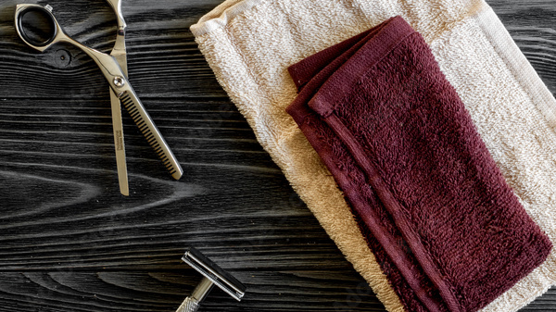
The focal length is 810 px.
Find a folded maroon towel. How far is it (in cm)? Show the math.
Location: (415, 172)
Opposite edges: (337, 44), (490, 300)
Apparent size = √((490 − 337)² + (300 − 44)²) = 298 px
Actual size ≈ 16.8 cm
Depth = focal length × actual size / apparent size = 810 × 16.8 / 298 = 45.7 cm
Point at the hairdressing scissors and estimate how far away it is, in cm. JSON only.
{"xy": [112, 62], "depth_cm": 48.5}
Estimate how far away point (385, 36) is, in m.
0.453
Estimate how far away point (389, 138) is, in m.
0.457
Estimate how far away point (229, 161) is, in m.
0.497
